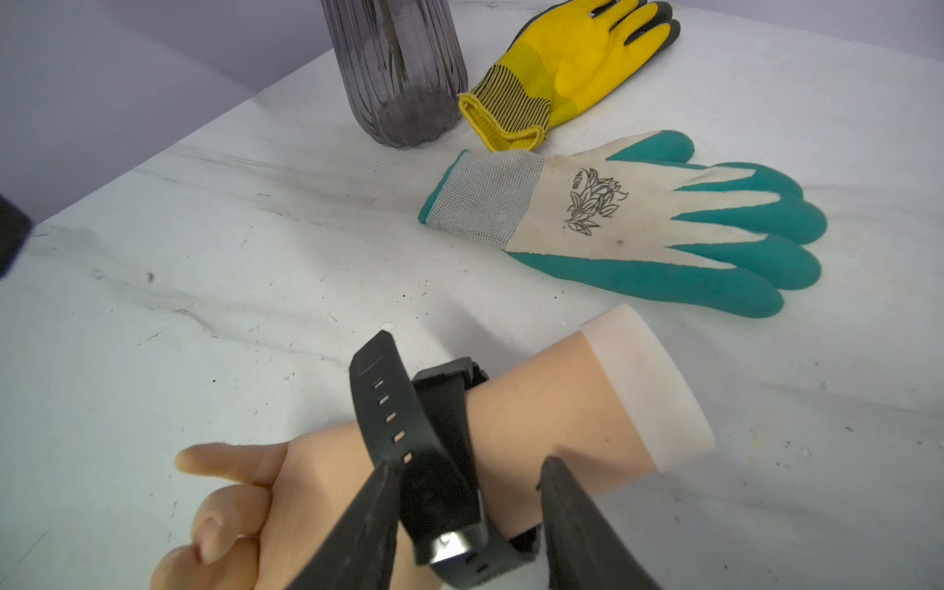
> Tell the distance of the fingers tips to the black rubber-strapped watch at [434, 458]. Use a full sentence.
The distance from the fingertips to the black rubber-strapped watch at [434, 458] is 0.4 inches.
